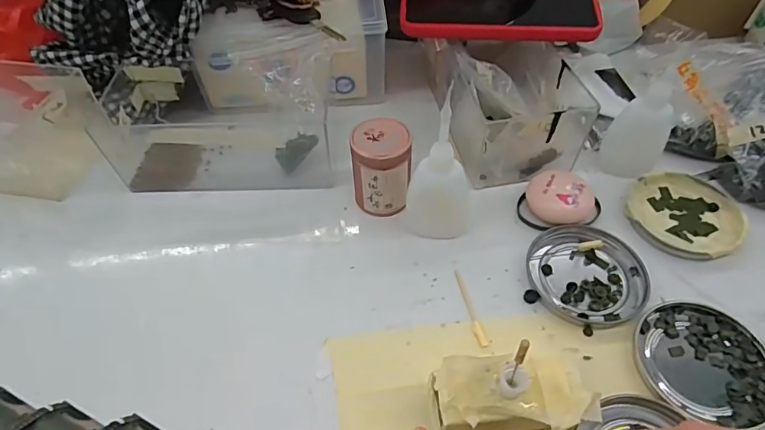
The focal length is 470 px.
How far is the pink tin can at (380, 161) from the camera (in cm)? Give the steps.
Edges: (381, 117), (381, 217)
True size ≈ 7.6 cm
Size in pixels = 217 − 117 = 100 px
Depth = focal length × true size ÷ size in pixels = 470 × 7.6 ÷ 100 = 35.7 cm
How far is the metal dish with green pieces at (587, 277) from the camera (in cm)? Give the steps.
Edges: (527, 276), (649, 276)
True size ≈ 8.6 cm
Size in pixels = 649 − 527 = 122 px
Depth = focal length × true size ÷ size in pixels = 470 × 8.6 ÷ 122 = 33.1 cm
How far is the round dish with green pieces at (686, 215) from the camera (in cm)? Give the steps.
Edges: (630, 188), (742, 243)
True size ≈ 9.6 cm
Size in pixels = √((742 − 630)² + (243 − 188)²) = 125 px
Depth = focal length × true size ÷ size in pixels = 470 × 9.6 ÷ 125 = 36.1 cm
